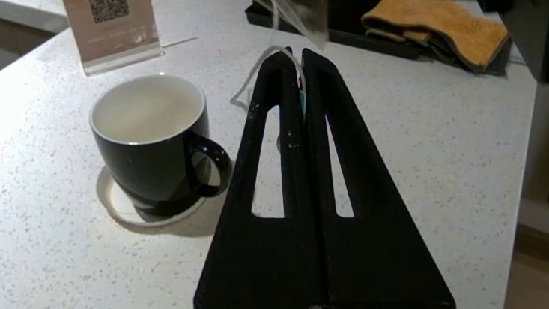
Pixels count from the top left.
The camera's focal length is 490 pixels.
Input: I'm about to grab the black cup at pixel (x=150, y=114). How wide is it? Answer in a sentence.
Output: From the image, the width of the black cup at pixel (x=150, y=114) is estimated at 8.2 cm.
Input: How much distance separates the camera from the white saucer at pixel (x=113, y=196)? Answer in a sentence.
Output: The z-distance from the camera to the white saucer at pixel (x=113, y=196) is 43.1 cm.
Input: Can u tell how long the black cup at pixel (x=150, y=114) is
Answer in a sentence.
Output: The longest measurement of the black cup at pixel (x=150, y=114) is around 11.8 cm.
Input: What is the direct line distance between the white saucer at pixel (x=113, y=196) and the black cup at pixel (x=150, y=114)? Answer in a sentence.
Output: Taking depth into account, the white saucer at pixel (x=113, y=196) and the black cup at pixel (x=150, y=114) are 8.5 cm apart.
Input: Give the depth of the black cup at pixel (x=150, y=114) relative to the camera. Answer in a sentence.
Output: The distance between the lens and the black cup at pixel (x=150, y=114) is 41.2 cm.
